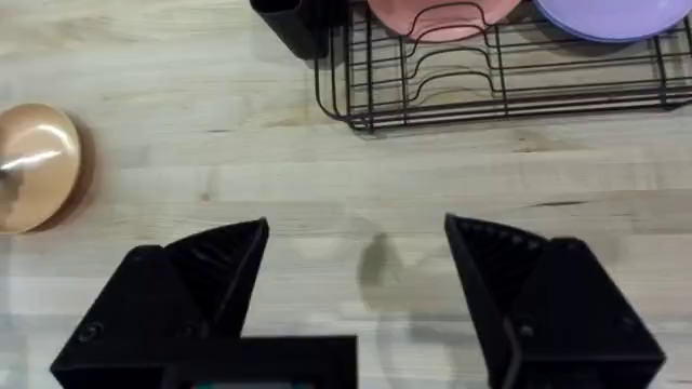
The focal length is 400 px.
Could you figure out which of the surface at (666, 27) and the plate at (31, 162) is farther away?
The plate at (31, 162)
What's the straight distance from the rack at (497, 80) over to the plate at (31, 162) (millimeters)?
About 614 mm
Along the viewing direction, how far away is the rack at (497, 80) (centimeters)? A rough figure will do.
About 45 cm
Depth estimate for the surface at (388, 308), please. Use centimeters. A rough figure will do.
About 43 cm
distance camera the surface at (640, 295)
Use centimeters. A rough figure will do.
About 39 cm
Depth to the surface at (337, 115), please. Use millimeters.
About 475 mm
